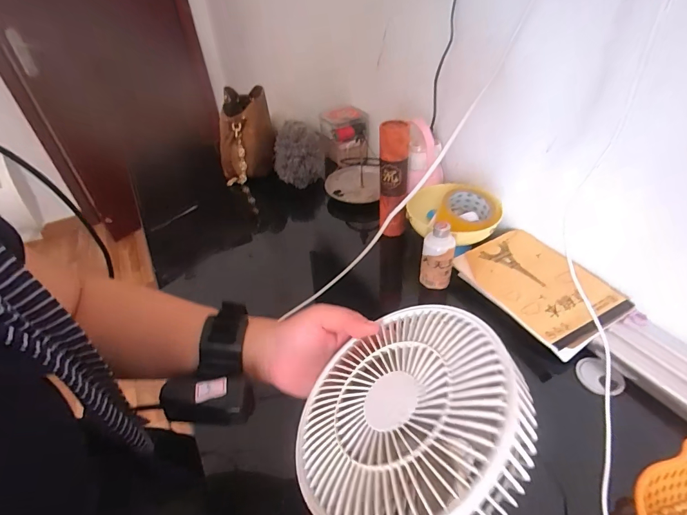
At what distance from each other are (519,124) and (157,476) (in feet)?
2.396

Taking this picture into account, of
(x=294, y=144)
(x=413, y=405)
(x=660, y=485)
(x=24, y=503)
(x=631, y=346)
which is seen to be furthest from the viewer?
(x=294, y=144)

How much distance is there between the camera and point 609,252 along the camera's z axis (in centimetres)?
56.8

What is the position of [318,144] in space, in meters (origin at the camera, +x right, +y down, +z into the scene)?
(-0.073, -0.333, 1.094)

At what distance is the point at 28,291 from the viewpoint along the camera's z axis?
0.214m

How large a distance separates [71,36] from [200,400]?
4.295 feet

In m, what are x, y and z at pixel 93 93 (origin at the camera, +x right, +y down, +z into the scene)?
(-0.764, -0.503, 1.135)

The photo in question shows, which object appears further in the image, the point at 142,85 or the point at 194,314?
the point at 142,85

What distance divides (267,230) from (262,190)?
15.7cm

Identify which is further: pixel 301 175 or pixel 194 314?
pixel 301 175

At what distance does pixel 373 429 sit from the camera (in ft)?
0.725

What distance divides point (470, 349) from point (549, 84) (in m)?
0.555

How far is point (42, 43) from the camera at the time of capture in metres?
1.135

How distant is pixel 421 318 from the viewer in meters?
0.265

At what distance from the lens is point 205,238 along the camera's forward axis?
3.856 feet

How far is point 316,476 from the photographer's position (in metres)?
0.224

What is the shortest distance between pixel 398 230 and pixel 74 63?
1.115m

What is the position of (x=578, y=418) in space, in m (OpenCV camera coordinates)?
(0.333, 0.229, 0.526)

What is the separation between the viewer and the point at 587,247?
1.907ft

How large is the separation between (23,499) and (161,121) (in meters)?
1.190

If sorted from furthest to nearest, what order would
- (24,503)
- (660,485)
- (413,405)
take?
(660,485) > (24,503) > (413,405)

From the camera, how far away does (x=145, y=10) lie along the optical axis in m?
1.099

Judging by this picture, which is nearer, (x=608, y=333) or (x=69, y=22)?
(x=608, y=333)
